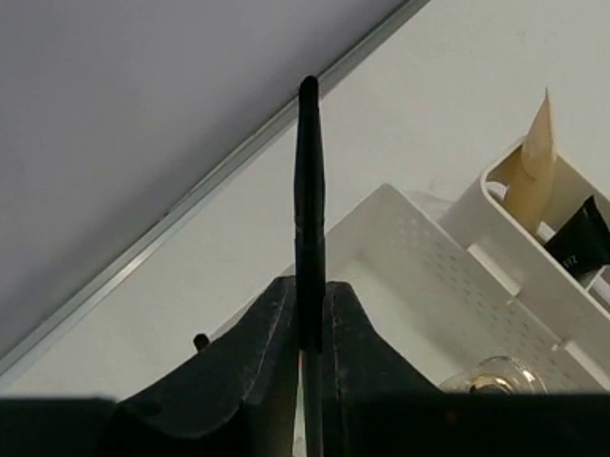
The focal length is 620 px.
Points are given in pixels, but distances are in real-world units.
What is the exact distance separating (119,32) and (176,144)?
112 millimetres

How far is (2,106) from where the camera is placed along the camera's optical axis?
255 millimetres

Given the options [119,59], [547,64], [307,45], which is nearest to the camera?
[119,59]

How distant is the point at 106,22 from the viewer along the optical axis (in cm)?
26.9

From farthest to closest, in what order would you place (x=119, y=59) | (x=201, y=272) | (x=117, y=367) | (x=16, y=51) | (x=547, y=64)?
(x=547, y=64) > (x=201, y=272) > (x=117, y=367) > (x=119, y=59) > (x=16, y=51)

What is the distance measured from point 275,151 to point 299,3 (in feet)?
0.311

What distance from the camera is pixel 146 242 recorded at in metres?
0.398

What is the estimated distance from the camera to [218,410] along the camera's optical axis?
0.074m

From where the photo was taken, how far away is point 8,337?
1.199 feet

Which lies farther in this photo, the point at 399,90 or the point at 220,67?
the point at 399,90

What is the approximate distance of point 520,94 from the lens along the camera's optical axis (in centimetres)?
44.6

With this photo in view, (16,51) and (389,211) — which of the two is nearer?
(16,51)

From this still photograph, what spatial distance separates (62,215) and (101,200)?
26mm

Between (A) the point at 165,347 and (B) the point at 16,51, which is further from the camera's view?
(A) the point at 165,347

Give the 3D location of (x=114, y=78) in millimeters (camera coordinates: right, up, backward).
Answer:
(-90, 71, -297)

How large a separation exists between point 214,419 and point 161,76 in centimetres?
28.3

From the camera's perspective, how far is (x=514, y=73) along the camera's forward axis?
17.88 inches

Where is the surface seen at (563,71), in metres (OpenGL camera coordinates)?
(0.196, 0.119, -0.456)

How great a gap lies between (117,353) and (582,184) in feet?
0.860

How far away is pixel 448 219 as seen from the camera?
285 mm

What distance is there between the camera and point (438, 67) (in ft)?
1.483

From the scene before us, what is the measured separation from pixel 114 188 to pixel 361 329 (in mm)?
282

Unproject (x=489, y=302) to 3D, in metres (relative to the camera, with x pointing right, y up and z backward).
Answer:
(0.088, -0.035, -0.290)
